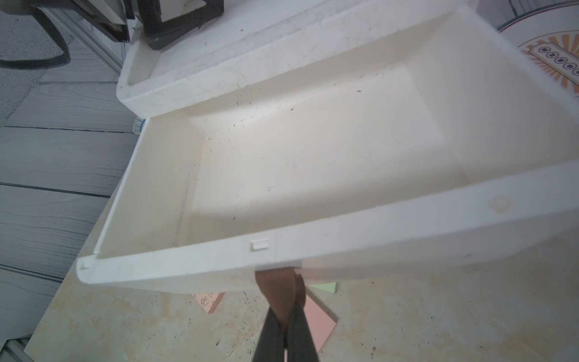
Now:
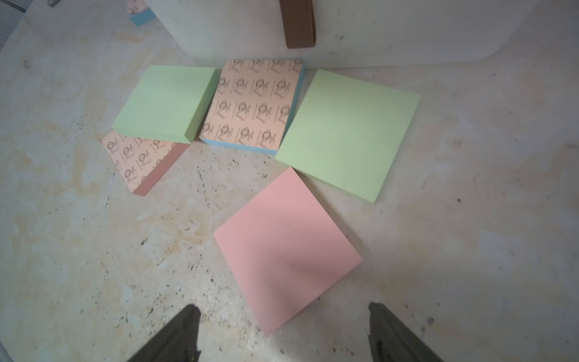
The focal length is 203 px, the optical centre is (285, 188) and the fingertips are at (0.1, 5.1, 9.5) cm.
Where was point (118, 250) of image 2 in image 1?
[202, 352]
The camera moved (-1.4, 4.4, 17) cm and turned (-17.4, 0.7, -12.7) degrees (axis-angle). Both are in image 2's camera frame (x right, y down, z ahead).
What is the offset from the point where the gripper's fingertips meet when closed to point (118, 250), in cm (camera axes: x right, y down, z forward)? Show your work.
In image 1: (202, 352)
Lens distortion: small
With the camera's turn undone = (202, 352) rotated by (17.4, -0.7, 12.7) degrees = (189, 251)
Disparity in x = 189 - 118 = 71 px
Pixels from centre = 189 - 285 = -96 px
Depth = (focal length * move right - pixels from centre * move ahead) / disparity = (203 * (-1.4) - (-96) * 17) / 71 = (-284.2 - (-1632)) / 71 = 1347.8 / 71 = 19.0 cm
Right of the camera ~ -15.7 cm
Down from the camera ~ 5.3 cm
Offset = (right, down, depth) - fingertips = (-15.7, 5.3, 19.0) - (0.1, 5.1, 9.5) = (-15.8, 0.2, 9.5) cm
Between the fingers? no
